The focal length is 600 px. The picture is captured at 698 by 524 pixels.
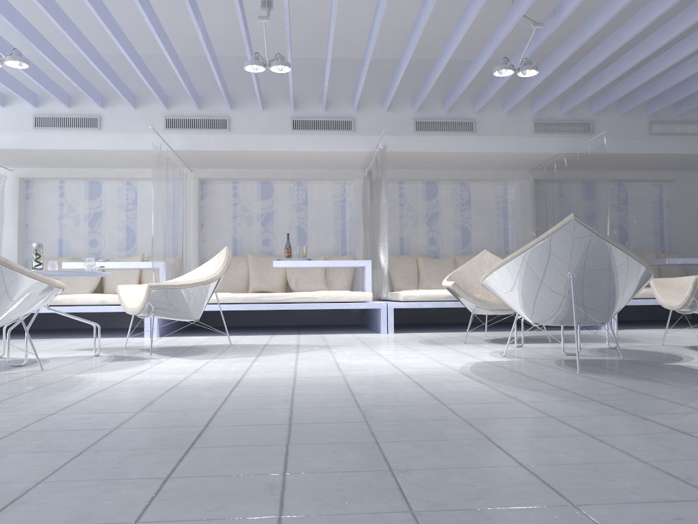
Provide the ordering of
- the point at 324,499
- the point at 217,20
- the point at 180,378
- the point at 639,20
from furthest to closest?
the point at 217,20
the point at 639,20
the point at 180,378
the point at 324,499

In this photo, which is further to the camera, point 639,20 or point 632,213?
point 632,213

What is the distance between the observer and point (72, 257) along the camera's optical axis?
7.52 metres

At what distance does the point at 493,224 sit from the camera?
817 cm

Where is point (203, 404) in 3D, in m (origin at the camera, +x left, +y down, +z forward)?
(0.51, 0.50, 2.11)

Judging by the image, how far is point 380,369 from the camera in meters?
3.06

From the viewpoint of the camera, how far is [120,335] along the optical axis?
237 inches

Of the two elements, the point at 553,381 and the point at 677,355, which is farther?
the point at 677,355

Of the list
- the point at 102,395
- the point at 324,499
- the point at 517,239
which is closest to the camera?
the point at 324,499

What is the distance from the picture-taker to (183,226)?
7.12 m

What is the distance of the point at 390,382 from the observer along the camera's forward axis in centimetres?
260

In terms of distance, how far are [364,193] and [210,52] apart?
9.08 feet

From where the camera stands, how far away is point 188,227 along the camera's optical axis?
7.52 m

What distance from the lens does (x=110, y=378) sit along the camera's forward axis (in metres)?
2.84

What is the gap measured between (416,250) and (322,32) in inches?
122

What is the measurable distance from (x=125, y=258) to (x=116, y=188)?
0.98m

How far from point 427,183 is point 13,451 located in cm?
706

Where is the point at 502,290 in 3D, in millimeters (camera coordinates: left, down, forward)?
(-823, 152, 3238)

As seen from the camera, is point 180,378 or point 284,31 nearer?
point 180,378

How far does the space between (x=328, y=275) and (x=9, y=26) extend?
14.2ft

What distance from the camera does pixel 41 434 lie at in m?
1.69

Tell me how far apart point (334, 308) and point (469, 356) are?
2.27m

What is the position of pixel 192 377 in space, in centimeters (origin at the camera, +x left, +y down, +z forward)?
(73, 54, 283)
